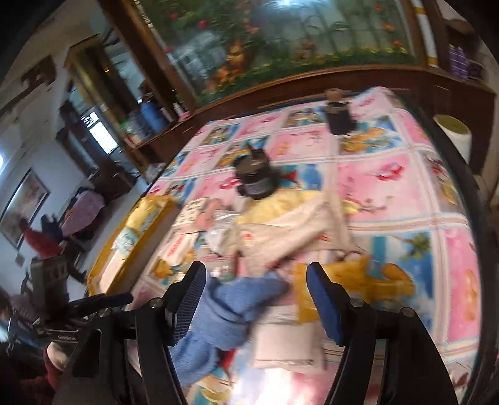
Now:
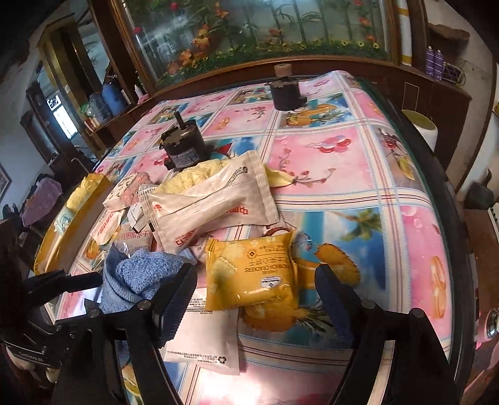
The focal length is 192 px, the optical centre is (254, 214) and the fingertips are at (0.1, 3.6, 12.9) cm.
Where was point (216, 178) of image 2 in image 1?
[300, 211]
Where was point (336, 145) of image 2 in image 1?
[391, 173]
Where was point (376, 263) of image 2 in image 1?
[426, 277]
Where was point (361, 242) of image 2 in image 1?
[415, 261]
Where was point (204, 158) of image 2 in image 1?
[275, 186]
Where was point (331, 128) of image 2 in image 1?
[384, 154]
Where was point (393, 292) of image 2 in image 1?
[438, 300]
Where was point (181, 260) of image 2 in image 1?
[280, 284]
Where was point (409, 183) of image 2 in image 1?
[452, 207]
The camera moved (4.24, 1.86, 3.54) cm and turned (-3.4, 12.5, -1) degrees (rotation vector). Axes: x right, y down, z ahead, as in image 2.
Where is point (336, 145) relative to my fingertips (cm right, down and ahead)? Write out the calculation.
Match in image 1: (391, 173)
Lens distortion: large, but it has little effect on this depth
With the camera's turn undone = (391, 173) rotated by (3.4, -12.5, 1) degrees = (337, 168)
Shift in y = 168 - 145 = 23 px
Pixels from centre = 168 - 214 = -46 px
Depth = (focal length · move down - pixels from centre · move ahead) / shift = (192 · 1.86 - (-46) · 3.54) / 23 = (357.12 - (-162.84)) / 23 = 519.96 / 23 = 22.6 cm
Right of the camera ≈ 10.8 cm
Down from the camera ≈ -9.1 cm
Offset = (right, down, depth) - fingertips = (10.8, -9.1, 22.6) - (0.1, 3.6, 12.9) = (10.7, -12.7, 9.7) cm
Between the fingers? no
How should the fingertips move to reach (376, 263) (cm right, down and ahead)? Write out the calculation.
Match in image 1: (426, 277)
Lens distortion: too large to triangulate
Depth ≈ 13.0 cm
Right of the camera ≈ 10.0 cm
Down from the camera ≈ 4.0 cm
Offset = (right, down, depth) - fingertips = (10.0, 4.0, 13.0) - (0.1, 3.6, 12.9) = (9.9, 0.4, 0.1) cm
Between the fingers? no
